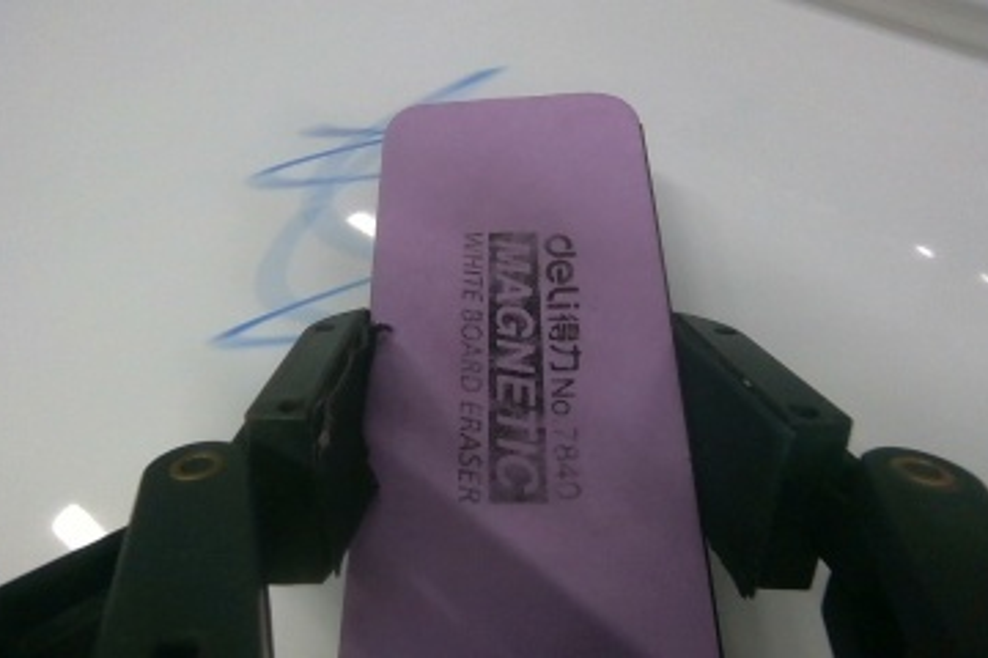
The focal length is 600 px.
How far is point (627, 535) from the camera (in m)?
0.075
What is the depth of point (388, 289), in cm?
9.1
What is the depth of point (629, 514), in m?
0.076
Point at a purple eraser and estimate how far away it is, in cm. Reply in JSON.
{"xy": [528, 552], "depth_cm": 7.6}
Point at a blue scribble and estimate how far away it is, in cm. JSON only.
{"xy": [338, 168], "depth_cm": 15.2}
